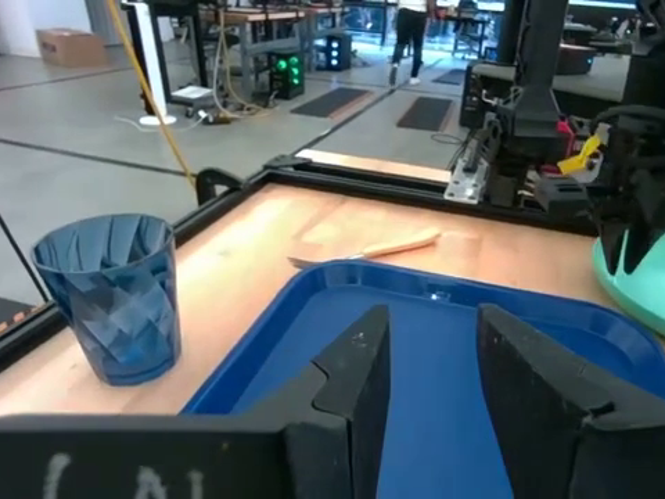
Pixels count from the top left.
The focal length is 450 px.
Operator: A gripper heading camera-left to come level with the blue cup halts here. Which error is this, overshot or stopped short?
Robot: Stopped short
Operator: Which direction, left or right, do you sweep the blue cup to get it closer to the gripper, as the camera sees it?
Robot: Right
Operator: If a marble started at the tray at (439, 463) and rolled straight toward the right edge of the photo, would it cross the photo's centre line?
Robot: No
Operator: If one sentence says the tray at (439, 463) is not left of centre and another says the tray at (439, 463) is not right of centre, which sentence is correct, the first or the second?
Robot: The first
